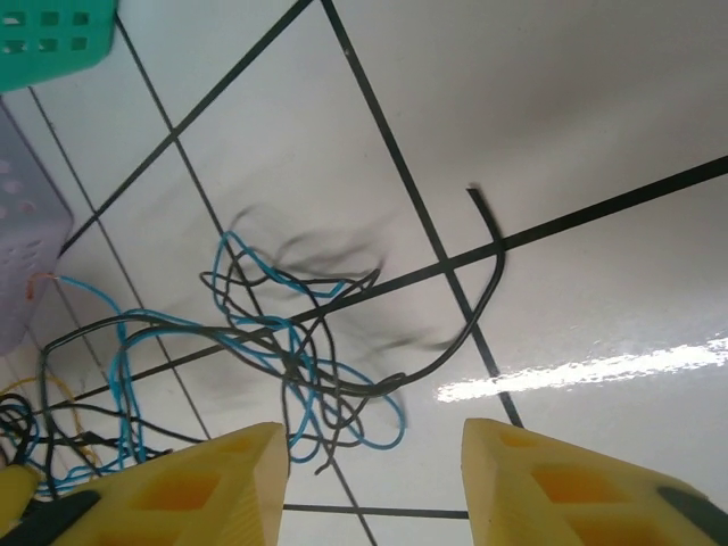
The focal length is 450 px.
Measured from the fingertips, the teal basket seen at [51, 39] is 200 millimetres away.
